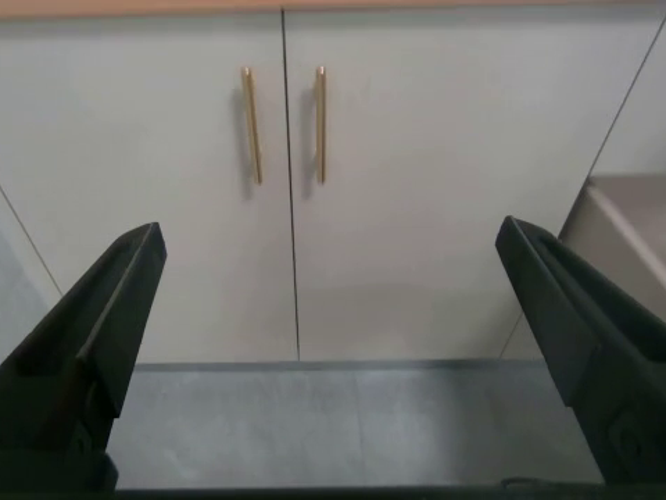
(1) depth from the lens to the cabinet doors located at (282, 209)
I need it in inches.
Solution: 25 inches
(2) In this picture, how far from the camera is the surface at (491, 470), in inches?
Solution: 34 inches
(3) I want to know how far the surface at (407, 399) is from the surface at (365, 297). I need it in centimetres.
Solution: 31 centimetres
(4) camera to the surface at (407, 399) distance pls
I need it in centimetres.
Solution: 96 centimetres
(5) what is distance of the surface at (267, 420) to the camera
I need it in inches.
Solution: 36 inches
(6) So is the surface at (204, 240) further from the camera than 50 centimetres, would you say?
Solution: yes
